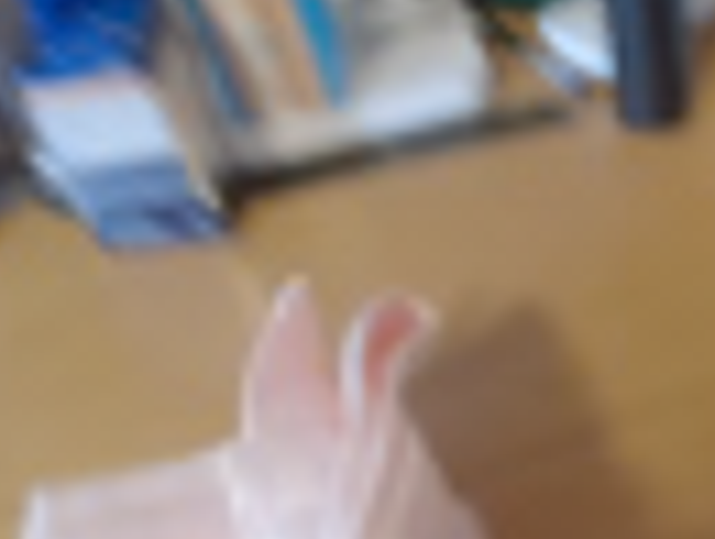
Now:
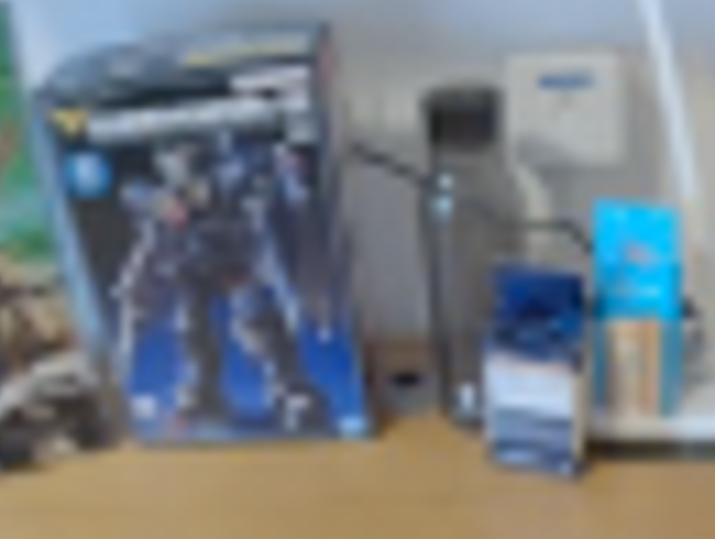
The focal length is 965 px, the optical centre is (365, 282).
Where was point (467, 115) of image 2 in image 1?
out of view
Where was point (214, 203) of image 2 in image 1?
out of view
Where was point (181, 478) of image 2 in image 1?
out of view
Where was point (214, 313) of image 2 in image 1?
out of view
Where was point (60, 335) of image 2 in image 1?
out of view
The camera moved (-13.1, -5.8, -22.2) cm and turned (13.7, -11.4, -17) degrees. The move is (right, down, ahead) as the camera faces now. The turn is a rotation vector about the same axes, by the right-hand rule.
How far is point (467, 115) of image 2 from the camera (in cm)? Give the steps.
In image 1: out of view, so can't triangulate
Depth ≈ 63.3 cm
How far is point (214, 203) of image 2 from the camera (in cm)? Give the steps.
In image 1: out of view, so can't triangulate
Depth ≈ 63.8 cm
